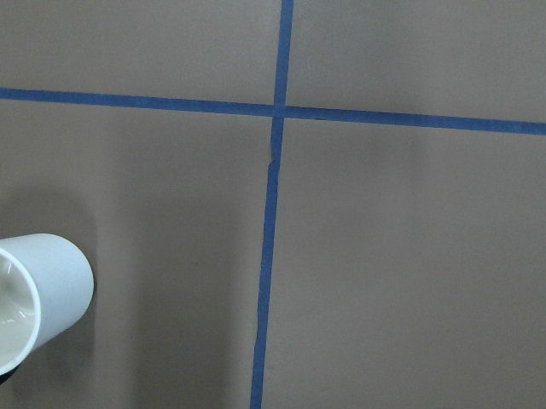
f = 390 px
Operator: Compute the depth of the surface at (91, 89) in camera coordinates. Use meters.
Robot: 0.346 m, roughly.
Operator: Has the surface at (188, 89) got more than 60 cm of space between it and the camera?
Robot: no
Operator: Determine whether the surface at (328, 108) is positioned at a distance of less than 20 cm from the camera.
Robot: no
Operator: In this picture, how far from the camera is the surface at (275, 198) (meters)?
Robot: That's 0.342 m.
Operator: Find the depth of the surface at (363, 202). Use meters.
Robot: Around 0.338 m.
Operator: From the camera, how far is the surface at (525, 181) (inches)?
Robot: It's roughly 13.0 in from the lens.
